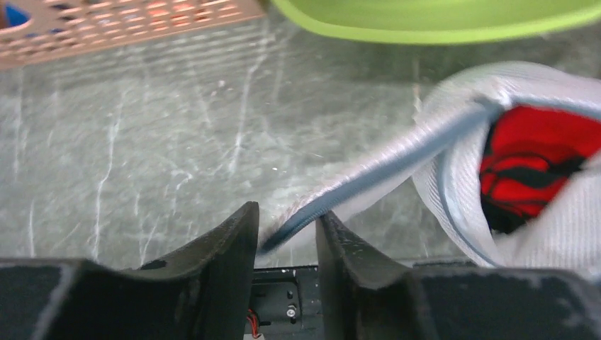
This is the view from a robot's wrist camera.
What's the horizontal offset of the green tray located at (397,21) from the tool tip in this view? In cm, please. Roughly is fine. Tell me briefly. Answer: 9 centimeters right or so.
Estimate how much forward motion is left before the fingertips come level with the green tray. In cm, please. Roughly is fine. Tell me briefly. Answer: It's 20 centimeters.
